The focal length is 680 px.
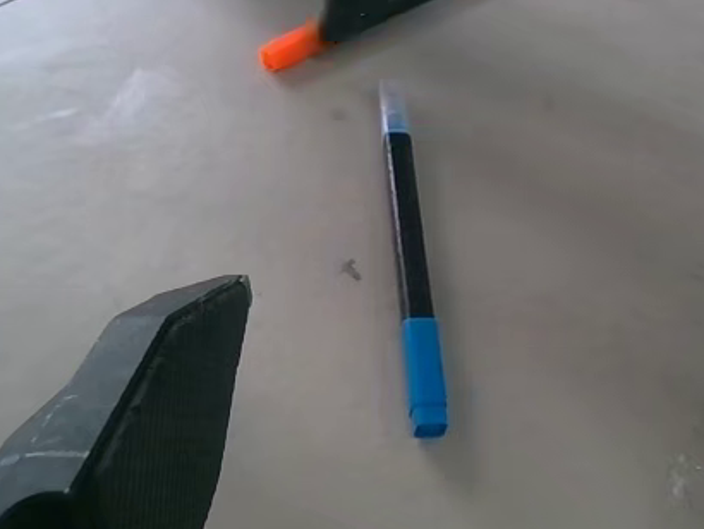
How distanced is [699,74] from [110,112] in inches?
9.08

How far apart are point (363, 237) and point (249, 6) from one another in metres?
0.142

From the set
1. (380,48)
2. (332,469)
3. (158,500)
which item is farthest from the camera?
(380,48)

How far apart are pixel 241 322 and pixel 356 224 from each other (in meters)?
0.114

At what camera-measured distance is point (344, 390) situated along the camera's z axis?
0.572 feet

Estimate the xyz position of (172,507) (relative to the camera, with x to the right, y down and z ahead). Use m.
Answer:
(-0.018, 0.025, 0.072)

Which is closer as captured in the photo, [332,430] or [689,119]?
[332,430]

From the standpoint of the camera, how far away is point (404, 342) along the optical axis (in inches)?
7.09

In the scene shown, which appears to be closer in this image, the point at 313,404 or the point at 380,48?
the point at 313,404

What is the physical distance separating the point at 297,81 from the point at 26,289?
0.395 feet

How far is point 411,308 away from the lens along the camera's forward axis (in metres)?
0.185

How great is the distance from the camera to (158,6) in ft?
0.969

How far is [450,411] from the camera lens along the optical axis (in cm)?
16.7

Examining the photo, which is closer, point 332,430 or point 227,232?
point 332,430

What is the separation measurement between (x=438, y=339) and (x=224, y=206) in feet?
0.270

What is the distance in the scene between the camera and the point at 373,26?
280 millimetres

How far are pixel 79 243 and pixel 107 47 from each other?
106mm

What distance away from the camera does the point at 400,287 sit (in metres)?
0.192

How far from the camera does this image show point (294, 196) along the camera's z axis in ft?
0.722

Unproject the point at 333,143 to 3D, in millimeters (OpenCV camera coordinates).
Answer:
(-6, -42, 236)

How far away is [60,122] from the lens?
0.809 feet

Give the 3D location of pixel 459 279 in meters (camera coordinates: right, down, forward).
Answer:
(0.031, 0.004, 0.192)

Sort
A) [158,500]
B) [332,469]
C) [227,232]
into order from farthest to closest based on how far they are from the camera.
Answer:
[227,232] → [332,469] → [158,500]
